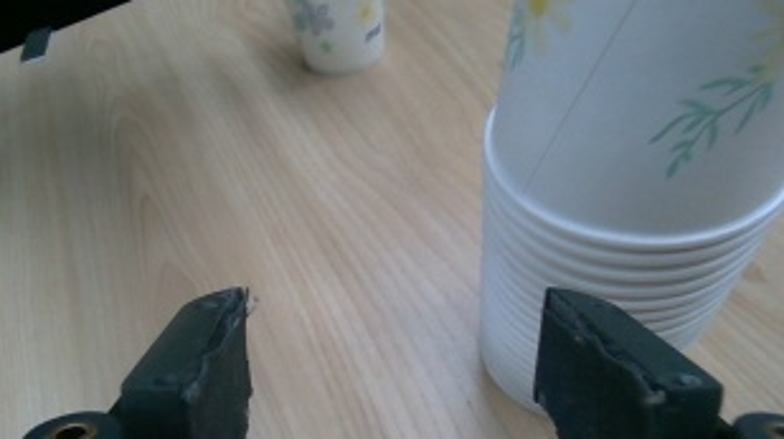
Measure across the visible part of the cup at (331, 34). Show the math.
Real span ~ 5.3 cm
Edge pixels: (298, 34), (384, 34)
Span in the image = 384 - 298 = 86 px
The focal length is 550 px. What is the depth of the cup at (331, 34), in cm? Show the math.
Distance from the camera = focal length * real span / span in the image = 550 * 5.3 / 86 = 33.9 cm
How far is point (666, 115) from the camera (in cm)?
9.9
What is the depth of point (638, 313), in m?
0.14
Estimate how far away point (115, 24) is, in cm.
45.4
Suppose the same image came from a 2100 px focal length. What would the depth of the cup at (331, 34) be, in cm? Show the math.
Distance from the camera = focal length * real span / span in the image = 2100 * 5.3 / 86 = 129.4 cm
